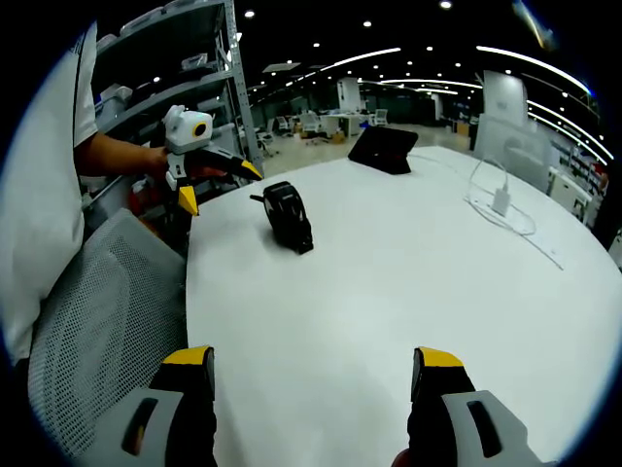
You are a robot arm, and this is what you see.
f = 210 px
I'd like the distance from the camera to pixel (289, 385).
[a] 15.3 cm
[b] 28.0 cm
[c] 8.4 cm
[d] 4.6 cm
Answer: [a] 15.3 cm
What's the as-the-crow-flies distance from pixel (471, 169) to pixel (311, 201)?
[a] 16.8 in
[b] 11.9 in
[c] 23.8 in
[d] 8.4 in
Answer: [c] 23.8 in
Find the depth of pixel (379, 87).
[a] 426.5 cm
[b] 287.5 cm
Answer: [a] 426.5 cm
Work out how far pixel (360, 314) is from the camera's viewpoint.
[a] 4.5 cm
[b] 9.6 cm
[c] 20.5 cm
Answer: [c] 20.5 cm
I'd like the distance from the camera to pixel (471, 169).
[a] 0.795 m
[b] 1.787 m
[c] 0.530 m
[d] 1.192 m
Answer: [c] 0.530 m
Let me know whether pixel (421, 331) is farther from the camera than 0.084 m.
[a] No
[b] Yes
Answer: [b] Yes
